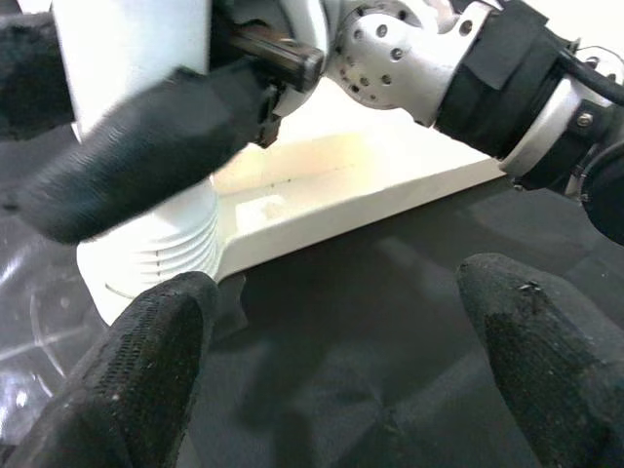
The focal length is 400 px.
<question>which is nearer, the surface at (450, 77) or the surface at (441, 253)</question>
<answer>surface at (450, 77)</answer>
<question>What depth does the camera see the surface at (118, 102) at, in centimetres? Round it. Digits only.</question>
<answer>8</answer>
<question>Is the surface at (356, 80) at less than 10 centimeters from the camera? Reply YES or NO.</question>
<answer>NO</answer>
